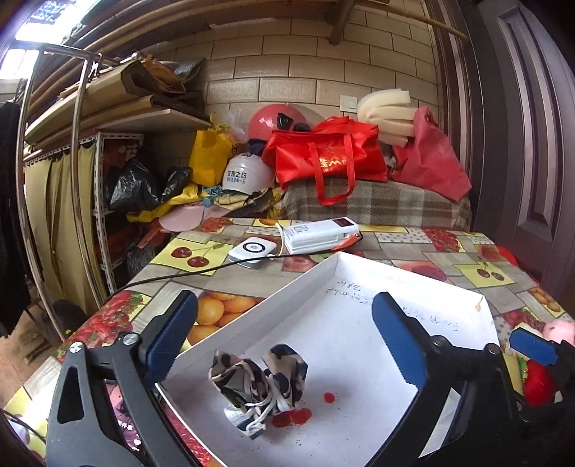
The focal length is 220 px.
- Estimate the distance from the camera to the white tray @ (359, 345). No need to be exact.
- Roughly 20 centimetres.
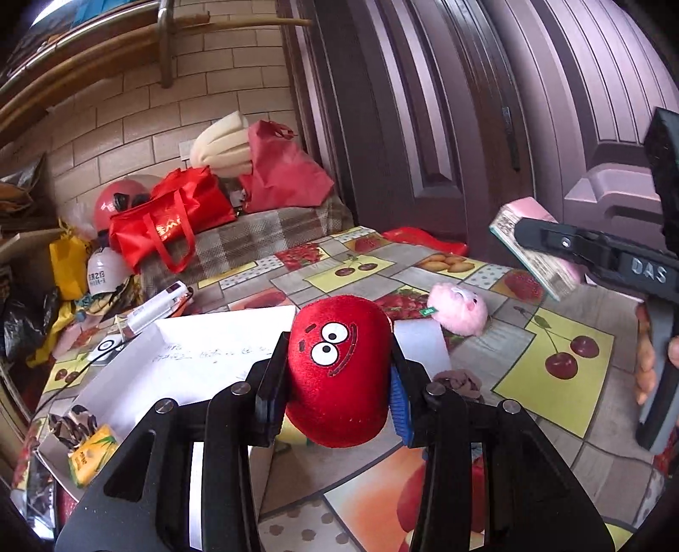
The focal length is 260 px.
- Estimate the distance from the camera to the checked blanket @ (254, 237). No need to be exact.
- Roughly 78 centimetres.
